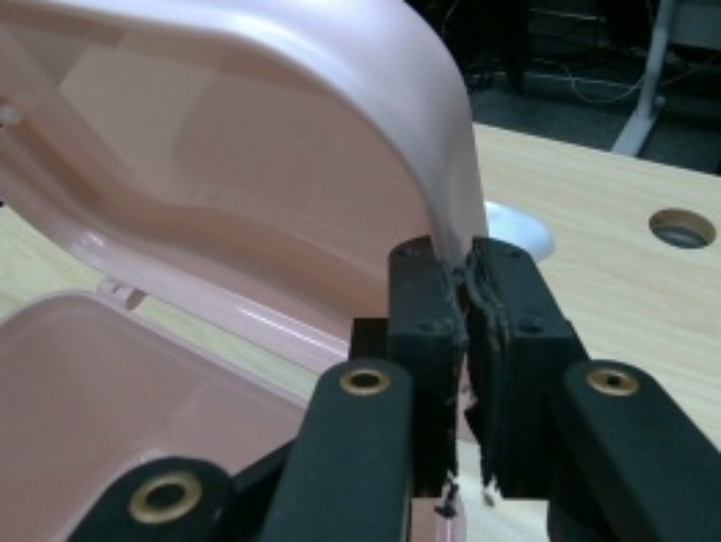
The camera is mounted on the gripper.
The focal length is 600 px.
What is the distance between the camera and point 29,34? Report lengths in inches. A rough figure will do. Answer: Estimated at 7 in.
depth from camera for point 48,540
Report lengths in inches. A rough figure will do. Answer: It's roughly 13 in from the lens.
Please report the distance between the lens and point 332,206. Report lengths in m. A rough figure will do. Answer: Its depth is about 0.17 m.
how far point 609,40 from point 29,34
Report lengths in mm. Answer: Somewhere around 2189 mm.
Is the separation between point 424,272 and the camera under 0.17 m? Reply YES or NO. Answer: YES
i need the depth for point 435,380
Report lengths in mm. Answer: Roughly 76 mm.
